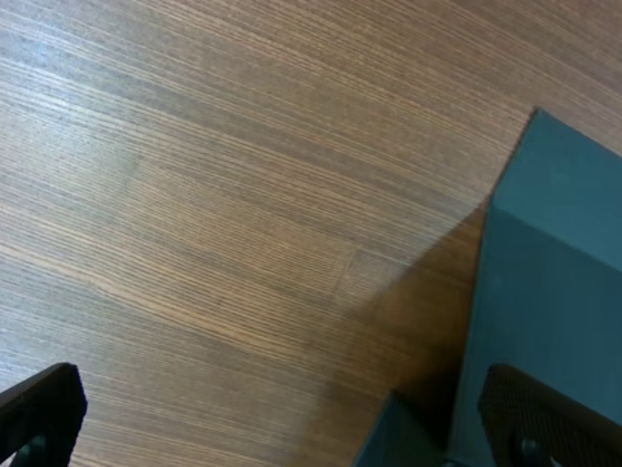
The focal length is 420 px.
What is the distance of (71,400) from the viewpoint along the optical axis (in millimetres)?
88

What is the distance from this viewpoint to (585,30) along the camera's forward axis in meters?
0.318

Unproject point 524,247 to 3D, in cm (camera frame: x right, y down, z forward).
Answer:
(16.0, 1.0, 32.5)

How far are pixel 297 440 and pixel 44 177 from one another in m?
0.266

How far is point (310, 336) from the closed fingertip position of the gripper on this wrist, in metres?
0.226

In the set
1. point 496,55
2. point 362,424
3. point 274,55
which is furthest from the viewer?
point 362,424

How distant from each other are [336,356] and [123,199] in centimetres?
19.2

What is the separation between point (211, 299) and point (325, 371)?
105 millimetres

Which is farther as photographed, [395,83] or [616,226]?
[616,226]

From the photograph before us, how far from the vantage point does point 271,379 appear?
0.317 m

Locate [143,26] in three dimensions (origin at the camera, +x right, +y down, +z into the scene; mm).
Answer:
(-107, -132, 261)

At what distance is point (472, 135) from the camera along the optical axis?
31.5cm

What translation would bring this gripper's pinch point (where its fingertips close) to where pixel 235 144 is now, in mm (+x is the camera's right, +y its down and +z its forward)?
(-45, -94, 189)

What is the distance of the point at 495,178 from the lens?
12.75 inches

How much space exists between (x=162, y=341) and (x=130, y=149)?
0.446ft

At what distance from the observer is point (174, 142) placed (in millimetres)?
276

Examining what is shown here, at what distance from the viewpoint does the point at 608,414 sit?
31.0 centimetres

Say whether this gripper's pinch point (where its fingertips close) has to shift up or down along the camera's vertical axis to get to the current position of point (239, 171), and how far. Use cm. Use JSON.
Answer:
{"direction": "up", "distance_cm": 7.6}

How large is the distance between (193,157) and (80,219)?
86 mm

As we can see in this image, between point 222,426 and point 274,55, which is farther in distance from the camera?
point 222,426

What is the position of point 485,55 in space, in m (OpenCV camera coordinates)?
(0.124, -0.127, 0.307)

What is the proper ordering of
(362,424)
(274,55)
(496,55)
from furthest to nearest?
(362,424) → (496,55) → (274,55)

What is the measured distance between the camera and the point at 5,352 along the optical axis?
27.6 cm

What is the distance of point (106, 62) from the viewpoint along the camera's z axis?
0.260 m

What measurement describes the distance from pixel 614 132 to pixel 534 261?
0.120 metres

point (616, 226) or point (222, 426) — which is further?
point (616, 226)

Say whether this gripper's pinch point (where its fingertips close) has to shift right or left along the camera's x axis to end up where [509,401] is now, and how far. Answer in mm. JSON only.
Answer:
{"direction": "right", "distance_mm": 47}
